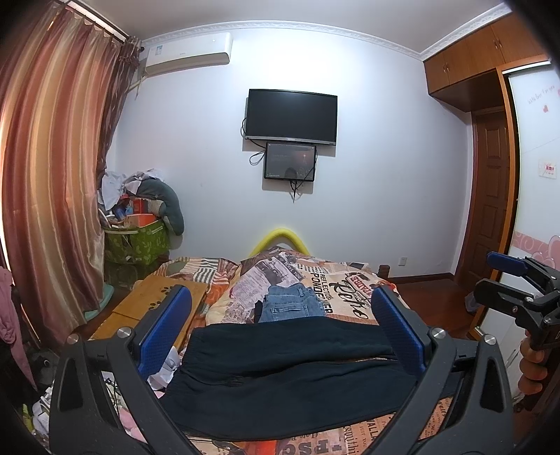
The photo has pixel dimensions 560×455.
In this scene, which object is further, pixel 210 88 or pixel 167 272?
pixel 210 88

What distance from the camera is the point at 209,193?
5.661ft

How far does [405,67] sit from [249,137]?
1.80 m

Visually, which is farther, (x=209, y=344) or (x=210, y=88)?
(x=210, y=88)

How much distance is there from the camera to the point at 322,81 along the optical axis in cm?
152.0

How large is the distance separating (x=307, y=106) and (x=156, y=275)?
5.192ft

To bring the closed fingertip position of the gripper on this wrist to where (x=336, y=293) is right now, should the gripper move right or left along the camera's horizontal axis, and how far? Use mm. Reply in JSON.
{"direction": "right", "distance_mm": 238}

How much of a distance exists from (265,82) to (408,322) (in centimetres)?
191.6

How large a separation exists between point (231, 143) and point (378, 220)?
1.45m

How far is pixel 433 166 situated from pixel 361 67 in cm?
119.8

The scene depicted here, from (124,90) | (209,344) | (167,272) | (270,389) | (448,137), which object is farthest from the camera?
(448,137)

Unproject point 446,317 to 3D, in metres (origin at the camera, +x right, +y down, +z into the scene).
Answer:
(1.418, 0.786, 1.306)

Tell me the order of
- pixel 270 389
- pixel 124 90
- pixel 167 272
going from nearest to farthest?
pixel 270 389 < pixel 167 272 < pixel 124 90

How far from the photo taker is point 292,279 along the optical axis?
91.4 cm

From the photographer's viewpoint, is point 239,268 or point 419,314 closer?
point 239,268

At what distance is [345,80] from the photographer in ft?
4.98

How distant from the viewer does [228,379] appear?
15.51 inches

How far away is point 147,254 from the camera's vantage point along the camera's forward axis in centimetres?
138.5

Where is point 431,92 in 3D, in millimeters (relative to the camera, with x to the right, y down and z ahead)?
(1566, -1382, 1481)

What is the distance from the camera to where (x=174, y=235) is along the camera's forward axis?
1.79 meters

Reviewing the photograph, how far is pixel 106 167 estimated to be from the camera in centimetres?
146.4

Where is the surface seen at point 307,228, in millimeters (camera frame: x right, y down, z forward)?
(224, 17, 1815)

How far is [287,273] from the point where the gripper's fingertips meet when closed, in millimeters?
836

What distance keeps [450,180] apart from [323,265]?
74.25 inches

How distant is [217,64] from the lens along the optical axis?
1.46 m

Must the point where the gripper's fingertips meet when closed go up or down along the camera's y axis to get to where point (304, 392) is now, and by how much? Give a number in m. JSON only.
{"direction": "down", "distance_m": 0.313}

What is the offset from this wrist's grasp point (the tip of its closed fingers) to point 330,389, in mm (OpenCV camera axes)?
(106, 310, 215)
